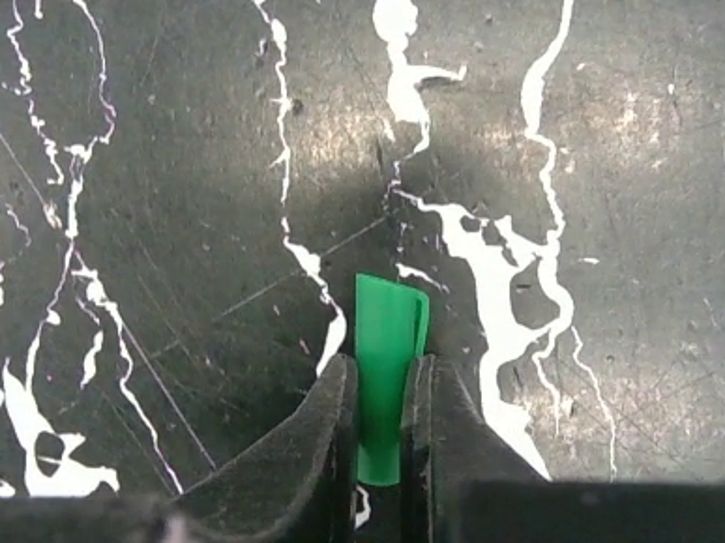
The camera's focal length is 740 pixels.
Query: the depth at the spot at (416, 145)?
Options: 6 inches | 3 inches
Result: 6 inches
Query: distance camera the spot at (508, 427)
Options: 4 inches | 6 inches | 9 inches
Result: 6 inches
Query: What's the range from the camera to the spot at (210, 117)?
Options: 6 inches | 3 inches
Result: 6 inches
